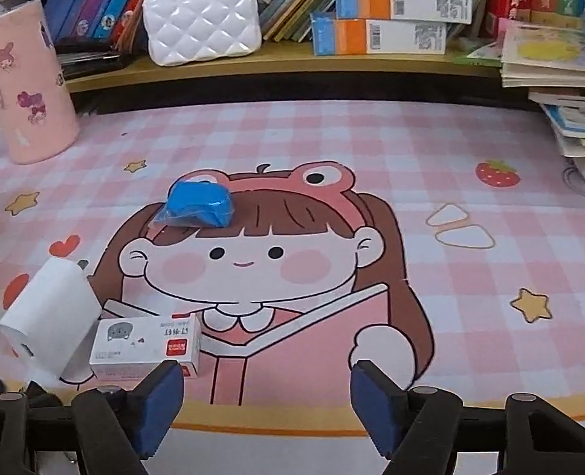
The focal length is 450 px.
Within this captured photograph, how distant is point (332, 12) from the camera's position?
0.46 metres

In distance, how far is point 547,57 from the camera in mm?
293

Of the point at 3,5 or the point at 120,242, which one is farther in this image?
the point at 3,5

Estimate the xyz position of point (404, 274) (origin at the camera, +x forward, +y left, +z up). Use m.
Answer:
(0.254, -0.065, -0.021)

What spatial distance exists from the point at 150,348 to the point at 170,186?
171mm

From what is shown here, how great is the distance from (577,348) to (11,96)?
49.5 cm

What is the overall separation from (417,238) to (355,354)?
0.10m

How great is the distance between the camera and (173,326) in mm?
215

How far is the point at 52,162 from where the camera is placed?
40.4cm

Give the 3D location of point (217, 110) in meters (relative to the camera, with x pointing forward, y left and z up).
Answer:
(0.453, 0.077, 0.133)

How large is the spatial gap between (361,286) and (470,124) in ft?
0.80

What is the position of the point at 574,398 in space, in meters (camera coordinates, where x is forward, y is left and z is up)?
(0.179, -0.140, -0.076)

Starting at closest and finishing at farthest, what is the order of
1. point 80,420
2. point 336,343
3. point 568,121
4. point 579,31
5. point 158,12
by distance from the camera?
point 80,420 < point 336,343 < point 568,121 < point 579,31 < point 158,12

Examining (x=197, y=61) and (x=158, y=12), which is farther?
(x=197, y=61)

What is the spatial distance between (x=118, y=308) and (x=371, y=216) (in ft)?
0.56

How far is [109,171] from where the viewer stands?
0.38 metres

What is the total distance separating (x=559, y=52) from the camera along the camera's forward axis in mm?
297

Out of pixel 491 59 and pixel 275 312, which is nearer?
pixel 275 312

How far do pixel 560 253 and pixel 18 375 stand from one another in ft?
1.11

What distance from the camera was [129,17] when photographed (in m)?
0.49

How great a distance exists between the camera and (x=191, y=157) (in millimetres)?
379

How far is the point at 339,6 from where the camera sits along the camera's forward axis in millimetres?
423

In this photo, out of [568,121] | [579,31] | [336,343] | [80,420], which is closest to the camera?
[80,420]
